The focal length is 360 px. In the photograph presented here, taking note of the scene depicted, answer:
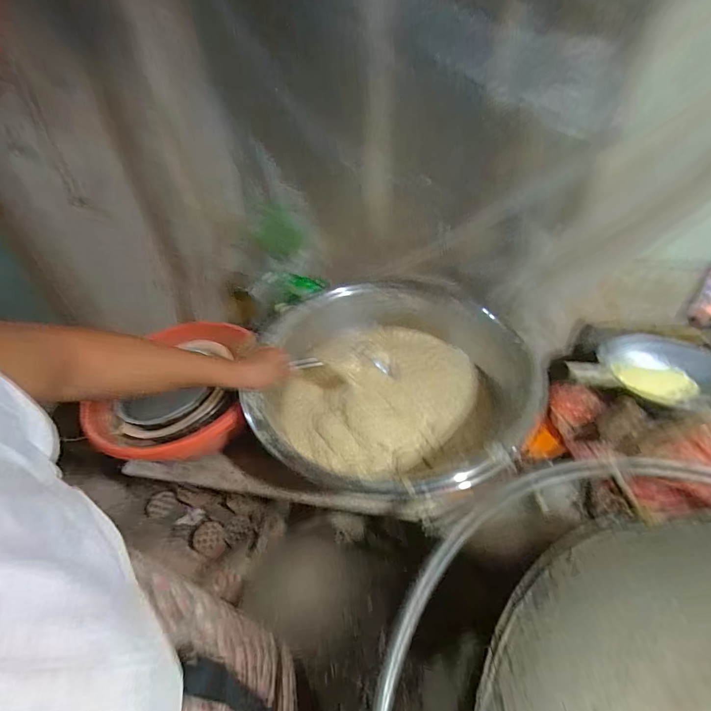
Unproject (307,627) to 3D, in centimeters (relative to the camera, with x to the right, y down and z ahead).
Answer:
(-15.0, 85.7, 114.2)

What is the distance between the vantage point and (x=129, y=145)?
2.836 feet

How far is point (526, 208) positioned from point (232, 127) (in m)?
0.659

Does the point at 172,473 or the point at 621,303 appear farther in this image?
the point at 621,303

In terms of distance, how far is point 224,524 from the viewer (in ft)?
4.094

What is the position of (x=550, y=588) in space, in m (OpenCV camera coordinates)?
(0.225, 0.268, 0.418)

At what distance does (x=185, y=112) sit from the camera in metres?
0.743

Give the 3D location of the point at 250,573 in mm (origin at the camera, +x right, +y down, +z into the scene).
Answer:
(-352, 732, 1220)

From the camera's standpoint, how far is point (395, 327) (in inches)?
39.52

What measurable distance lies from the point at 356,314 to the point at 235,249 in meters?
0.399

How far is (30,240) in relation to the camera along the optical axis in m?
1.143

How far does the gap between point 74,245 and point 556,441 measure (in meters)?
1.439

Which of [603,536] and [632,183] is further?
[632,183]

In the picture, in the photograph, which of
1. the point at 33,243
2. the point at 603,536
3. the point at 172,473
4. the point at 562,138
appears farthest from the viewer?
the point at 33,243

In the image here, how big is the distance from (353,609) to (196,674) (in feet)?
3.331

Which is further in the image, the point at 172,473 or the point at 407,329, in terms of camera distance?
the point at 407,329

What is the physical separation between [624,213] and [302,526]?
4.166 ft

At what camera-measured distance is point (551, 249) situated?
838mm

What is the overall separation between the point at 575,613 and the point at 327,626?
3.267 ft

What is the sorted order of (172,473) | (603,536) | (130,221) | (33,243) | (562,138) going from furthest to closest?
(33,243)
(130,221)
(172,473)
(562,138)
(603,536)

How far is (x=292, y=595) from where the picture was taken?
3.955 feet

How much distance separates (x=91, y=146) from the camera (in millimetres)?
902

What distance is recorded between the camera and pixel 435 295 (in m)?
0.948
